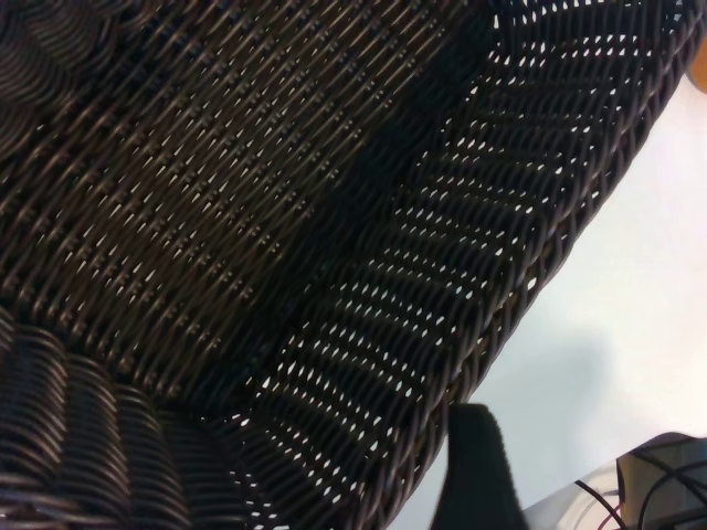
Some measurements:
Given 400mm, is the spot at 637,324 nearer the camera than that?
yep
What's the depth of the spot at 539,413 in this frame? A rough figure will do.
254mm
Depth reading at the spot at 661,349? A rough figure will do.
289mm
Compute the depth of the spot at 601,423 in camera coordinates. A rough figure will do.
276mm
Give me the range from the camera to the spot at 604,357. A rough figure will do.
266mm
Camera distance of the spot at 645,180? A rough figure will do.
258mm
